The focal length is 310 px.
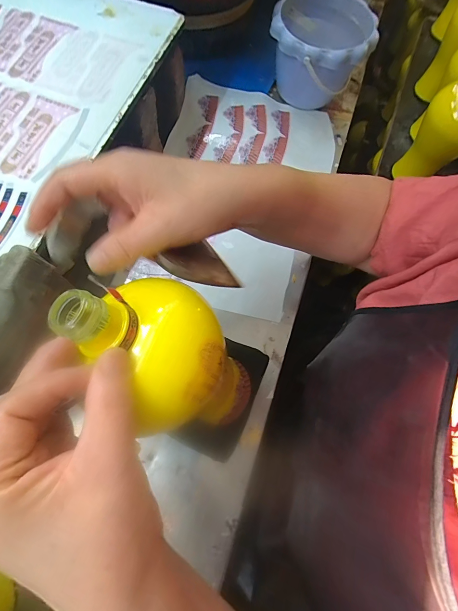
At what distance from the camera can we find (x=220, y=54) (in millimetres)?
595

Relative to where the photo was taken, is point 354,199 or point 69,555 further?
point 354,199

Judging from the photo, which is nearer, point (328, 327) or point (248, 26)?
point (248, 26)

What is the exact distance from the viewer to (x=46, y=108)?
0.34 metres

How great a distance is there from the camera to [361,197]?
28.9 centimetres

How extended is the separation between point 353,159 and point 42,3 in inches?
36.62

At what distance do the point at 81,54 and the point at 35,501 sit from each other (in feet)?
1.55

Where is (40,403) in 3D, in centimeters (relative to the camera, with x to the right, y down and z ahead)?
(-9.0, 4.6, 14.8)

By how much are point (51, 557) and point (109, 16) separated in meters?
0.56

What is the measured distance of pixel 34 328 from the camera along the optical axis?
0.29 m

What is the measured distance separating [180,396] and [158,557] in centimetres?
7.9

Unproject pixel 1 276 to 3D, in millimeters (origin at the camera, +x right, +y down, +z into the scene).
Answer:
(-192, -25, 258)

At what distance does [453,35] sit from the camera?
585mm

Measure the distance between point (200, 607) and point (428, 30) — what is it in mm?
1251

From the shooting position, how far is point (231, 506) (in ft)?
1.21

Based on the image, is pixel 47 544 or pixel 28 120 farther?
pixel 28 120

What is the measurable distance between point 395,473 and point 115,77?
1.570 ft

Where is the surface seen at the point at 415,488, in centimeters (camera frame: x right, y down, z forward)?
(10.2, 10.0, 17.6)

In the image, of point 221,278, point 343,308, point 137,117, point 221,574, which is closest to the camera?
point 221,278

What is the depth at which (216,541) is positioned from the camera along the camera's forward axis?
353mm

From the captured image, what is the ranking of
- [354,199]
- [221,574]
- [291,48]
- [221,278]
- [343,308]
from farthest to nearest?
[343,308] → [291,48] → [221,574] → [354,199] → [221,278]

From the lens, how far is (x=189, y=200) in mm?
192

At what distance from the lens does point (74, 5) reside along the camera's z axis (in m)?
0.40
